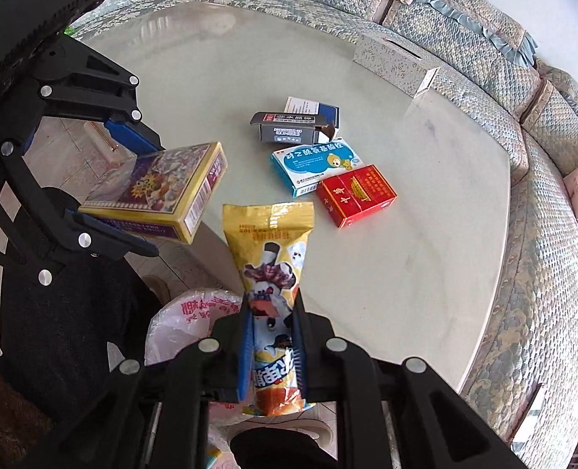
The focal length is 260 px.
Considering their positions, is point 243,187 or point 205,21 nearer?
point 243,187

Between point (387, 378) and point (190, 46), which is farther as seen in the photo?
point (190, 46)

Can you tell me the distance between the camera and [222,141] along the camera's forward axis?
1.105 ft

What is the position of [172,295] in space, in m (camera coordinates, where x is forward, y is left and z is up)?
(0.672, 0.329, -0.174)

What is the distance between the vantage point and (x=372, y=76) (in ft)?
1.68

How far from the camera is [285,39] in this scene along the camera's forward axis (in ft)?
1.81

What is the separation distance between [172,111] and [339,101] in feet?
0.97

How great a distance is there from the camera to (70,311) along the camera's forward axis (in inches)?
10.63

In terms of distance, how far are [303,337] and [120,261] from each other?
18.39 inches

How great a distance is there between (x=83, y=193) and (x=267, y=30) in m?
0.87

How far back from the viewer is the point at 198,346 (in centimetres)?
7.5

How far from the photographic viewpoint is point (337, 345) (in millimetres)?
78

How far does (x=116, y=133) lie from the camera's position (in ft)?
0.41

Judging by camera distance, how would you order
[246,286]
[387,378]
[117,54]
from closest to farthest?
[387,378] < [246,286] < [117,54]

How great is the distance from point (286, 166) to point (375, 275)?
0.534 ft

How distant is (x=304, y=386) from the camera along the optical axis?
2.77 inches

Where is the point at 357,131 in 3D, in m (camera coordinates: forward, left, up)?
(0.393, -0.114, 0.169)

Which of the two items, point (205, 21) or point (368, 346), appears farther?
point (205, 21)

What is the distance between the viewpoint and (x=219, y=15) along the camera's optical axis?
0.63 m

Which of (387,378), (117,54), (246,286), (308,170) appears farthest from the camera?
(117,54)

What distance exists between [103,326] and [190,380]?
42.0 cm

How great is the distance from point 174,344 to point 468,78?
165.6 centimetres

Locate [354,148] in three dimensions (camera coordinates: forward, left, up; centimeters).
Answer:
(37.1, -10.1, 13.1)
